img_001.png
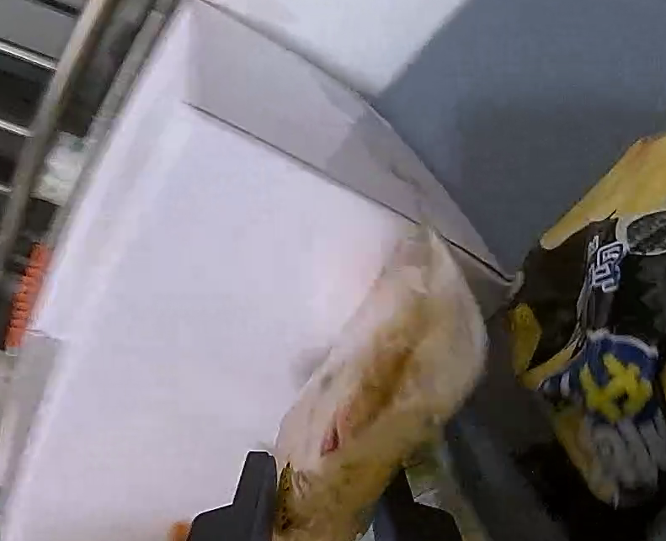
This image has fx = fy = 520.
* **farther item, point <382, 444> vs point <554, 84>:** point <554, 84>
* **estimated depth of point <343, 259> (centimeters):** 13.2
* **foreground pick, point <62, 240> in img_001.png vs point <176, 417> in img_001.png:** point <176, 417> in img_001.png
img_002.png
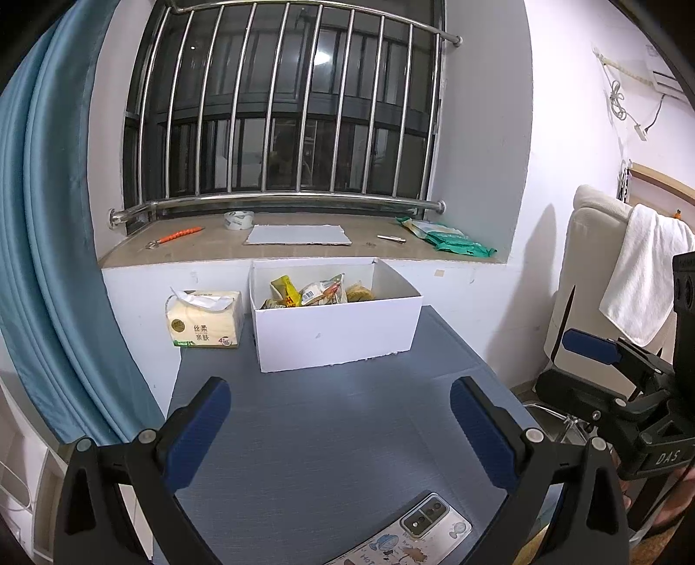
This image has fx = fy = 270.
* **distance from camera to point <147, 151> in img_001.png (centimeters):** 29.8
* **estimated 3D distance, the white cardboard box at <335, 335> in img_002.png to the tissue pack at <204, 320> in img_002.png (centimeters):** 22.7
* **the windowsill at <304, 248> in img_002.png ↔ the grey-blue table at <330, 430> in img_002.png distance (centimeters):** 43.0
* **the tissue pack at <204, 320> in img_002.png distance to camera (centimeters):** 41.9
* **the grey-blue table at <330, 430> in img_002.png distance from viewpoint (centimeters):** 33.2
